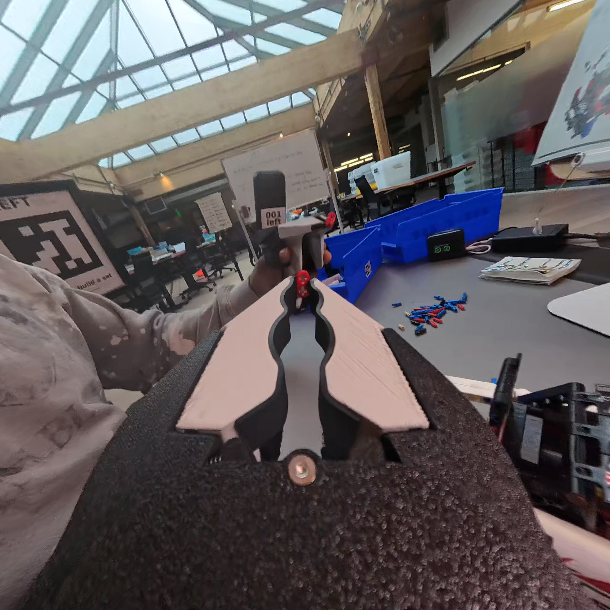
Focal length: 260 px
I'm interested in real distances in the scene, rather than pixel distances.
Question: How far does the spot at 298,245 sit from the spot at 347,572?
Answer: 0.9 ft.

Question: Can you tell how far the spot at 298,245 is from the camera?
Answer: 1.0 ft.

Question: Give me the range from the camera to the spot at 77,107.
Answer: 16.0 ft.

Question: what is distance of the spot at 191,125 to the camera
Answer: 15.6 ft.

Question: How far from the camera would you say the spot at 172,35 is?
Answer: 15.1 ft.

Question: Now find how far the spot at 191,125 is from the spot at 407,247.
Answer: 18.9 ft.

Question: Would you say the spot at 499,96 lies more than 5.7 ft from where the camera is? (yes/no)
Answer: Yes.

